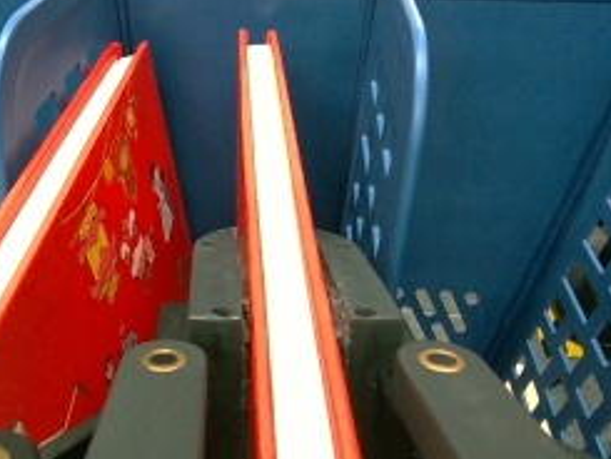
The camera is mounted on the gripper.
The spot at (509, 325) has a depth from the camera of 0.254 m.
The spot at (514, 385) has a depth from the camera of 0.248 m.
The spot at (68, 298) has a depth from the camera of 0.100 m.
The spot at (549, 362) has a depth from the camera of 0.220 m.
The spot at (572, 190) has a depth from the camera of 0.209 m.
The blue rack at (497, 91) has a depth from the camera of 0.187 m.
